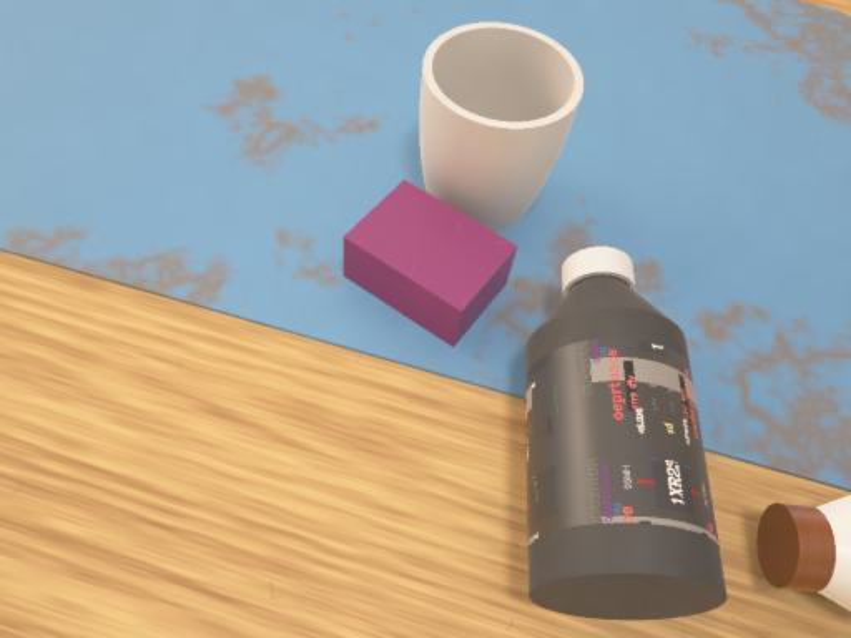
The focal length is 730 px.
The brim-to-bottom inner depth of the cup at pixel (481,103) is 73 millimeters.
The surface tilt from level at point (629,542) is 14 degrees.
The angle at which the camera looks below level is 56 degrees.
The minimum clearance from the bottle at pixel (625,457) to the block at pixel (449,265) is 22 millimeters.
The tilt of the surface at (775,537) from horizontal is 90 degrees.
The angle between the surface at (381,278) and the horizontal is 90 degrees.
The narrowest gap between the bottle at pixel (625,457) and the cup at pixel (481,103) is 42 millimeters.
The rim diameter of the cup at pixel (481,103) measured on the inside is 62 millimeters.
